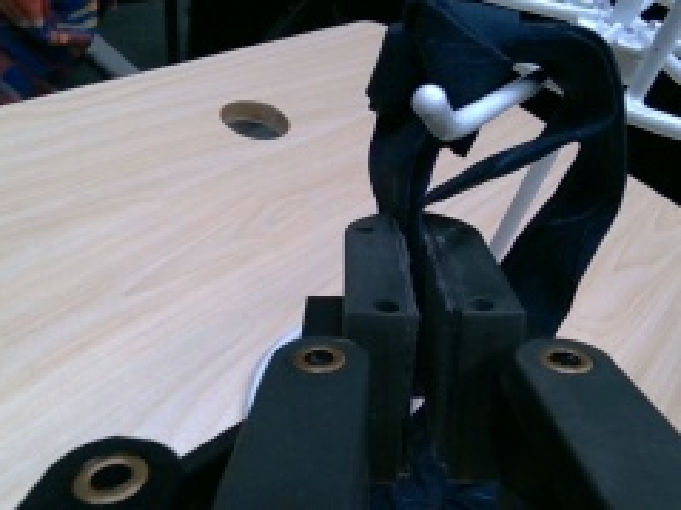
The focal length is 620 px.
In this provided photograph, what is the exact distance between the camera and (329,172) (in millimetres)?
437

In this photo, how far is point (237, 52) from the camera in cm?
53.5

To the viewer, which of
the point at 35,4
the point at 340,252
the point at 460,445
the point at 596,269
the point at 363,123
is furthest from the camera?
the point at 35,4

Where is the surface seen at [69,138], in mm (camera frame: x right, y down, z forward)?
(-169, -73, 392)

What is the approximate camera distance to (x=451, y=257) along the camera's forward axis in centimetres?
9.6

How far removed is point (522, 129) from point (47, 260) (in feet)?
1.387

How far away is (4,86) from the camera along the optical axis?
95.6 centimetres

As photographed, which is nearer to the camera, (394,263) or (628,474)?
(628,474)

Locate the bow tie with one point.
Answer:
[574,183]

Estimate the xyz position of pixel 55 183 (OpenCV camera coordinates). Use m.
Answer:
(-0.162, -0.041, 0.358)

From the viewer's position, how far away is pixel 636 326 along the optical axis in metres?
0.398

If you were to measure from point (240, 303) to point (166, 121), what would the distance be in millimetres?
173

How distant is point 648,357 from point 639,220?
16.3 centimetres

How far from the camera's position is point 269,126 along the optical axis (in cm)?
46.1

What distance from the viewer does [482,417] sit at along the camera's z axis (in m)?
0.084

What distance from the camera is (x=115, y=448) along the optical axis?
0.064m

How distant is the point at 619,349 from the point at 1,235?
0.359 metres

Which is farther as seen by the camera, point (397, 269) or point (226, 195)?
point (226, 195)
